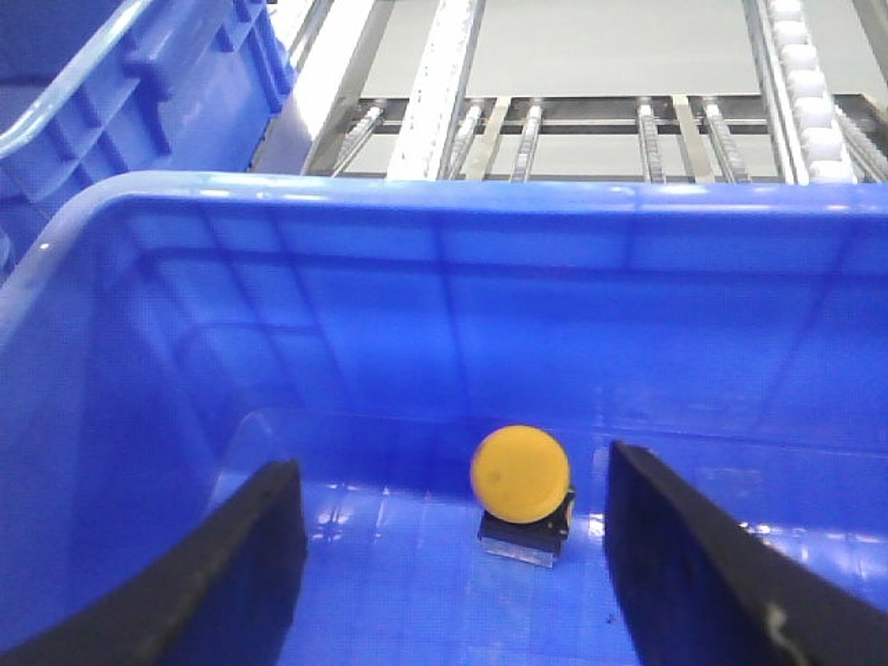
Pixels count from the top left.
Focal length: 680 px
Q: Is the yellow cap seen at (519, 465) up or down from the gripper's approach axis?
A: down
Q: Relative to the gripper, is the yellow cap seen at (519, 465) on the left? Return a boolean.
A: false
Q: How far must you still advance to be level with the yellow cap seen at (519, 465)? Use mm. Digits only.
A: 132
